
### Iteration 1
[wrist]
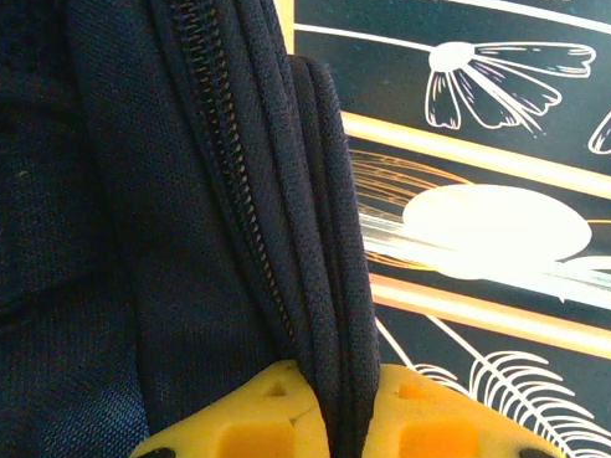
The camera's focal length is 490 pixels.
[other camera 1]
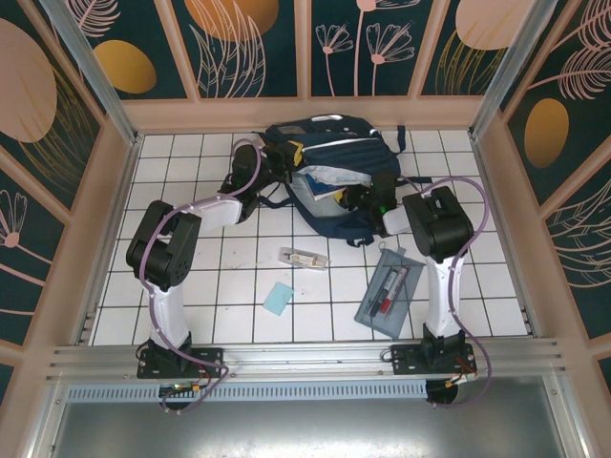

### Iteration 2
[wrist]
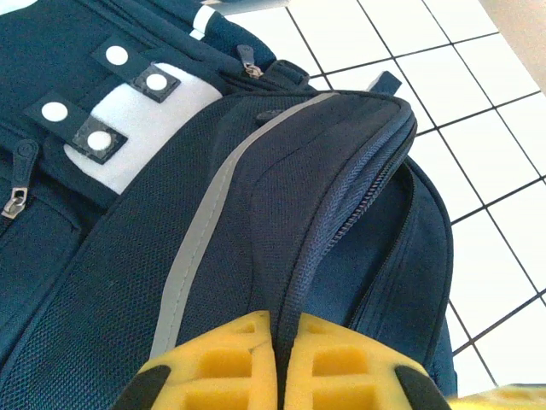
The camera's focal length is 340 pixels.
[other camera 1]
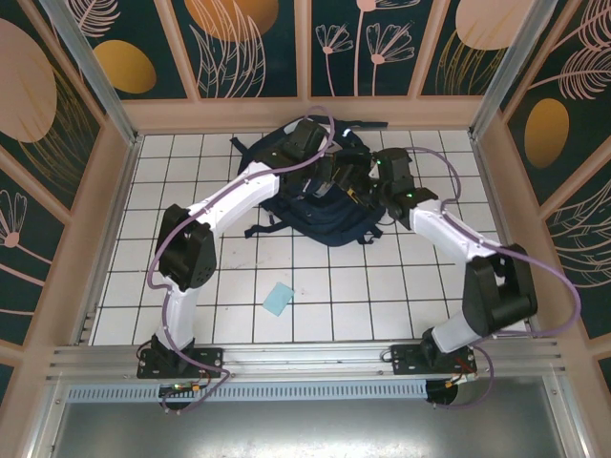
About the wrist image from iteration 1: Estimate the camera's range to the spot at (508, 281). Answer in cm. 74.5
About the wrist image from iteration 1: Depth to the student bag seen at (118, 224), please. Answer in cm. 10.7
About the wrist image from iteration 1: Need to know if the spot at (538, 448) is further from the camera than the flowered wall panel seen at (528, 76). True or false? False
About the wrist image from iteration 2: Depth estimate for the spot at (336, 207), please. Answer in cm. 9.0
